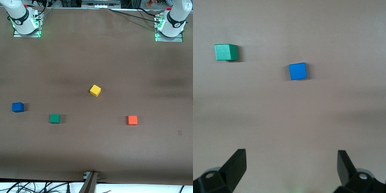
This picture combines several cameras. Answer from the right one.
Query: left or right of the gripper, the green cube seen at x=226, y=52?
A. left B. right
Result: A. left
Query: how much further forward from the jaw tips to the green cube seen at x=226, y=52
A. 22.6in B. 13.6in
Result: B. 13.6in
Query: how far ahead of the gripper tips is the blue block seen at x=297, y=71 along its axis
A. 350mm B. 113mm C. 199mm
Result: A. 350mm
